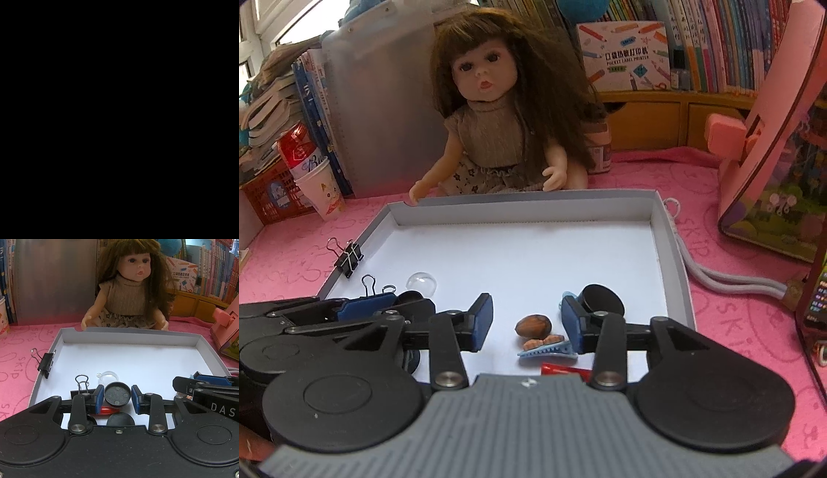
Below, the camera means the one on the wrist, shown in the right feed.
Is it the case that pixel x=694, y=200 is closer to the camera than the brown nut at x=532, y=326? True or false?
false
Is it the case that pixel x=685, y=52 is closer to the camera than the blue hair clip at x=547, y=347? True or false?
false
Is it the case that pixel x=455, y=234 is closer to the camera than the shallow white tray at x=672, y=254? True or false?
false
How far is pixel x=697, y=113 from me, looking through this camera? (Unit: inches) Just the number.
11.6
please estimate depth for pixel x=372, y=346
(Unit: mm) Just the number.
73
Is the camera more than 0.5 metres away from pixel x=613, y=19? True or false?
false
